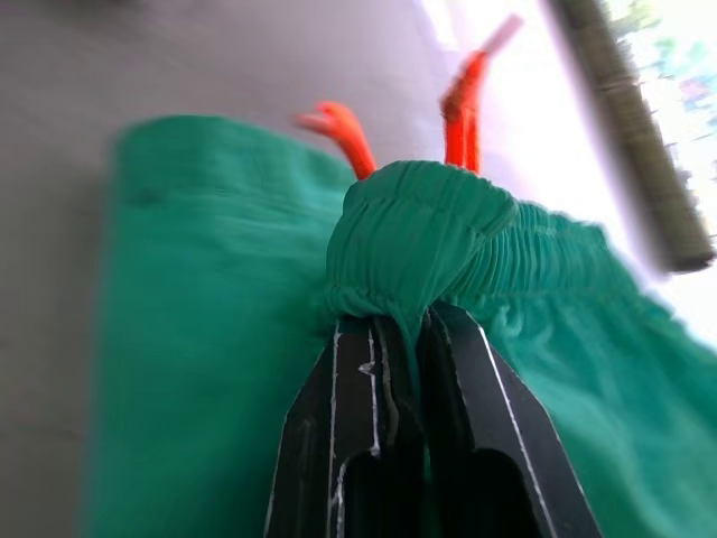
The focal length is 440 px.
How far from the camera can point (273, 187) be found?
0.122 meters

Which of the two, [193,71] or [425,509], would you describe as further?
[193,71]

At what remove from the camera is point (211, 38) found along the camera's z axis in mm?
160

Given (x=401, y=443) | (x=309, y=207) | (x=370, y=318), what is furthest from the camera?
(x=309, y=207)

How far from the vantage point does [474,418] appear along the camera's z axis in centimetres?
6.1

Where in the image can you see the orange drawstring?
(458, 105)

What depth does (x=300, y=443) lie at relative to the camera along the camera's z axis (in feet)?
0.195

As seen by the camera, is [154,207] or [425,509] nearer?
[425,509]

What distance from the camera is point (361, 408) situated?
6.2 centimetres

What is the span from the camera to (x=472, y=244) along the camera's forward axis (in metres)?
0.087

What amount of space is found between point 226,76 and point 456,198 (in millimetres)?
112

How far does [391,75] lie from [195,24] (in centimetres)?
11.2

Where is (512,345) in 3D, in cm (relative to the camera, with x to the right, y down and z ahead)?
(4.2, 2.1, 12.1)

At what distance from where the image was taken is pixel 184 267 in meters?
0.096

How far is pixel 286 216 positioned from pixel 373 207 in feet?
0.121

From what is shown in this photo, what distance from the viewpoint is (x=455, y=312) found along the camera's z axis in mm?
79

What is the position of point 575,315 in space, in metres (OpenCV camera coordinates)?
(0.073, 0.016, 0.147)
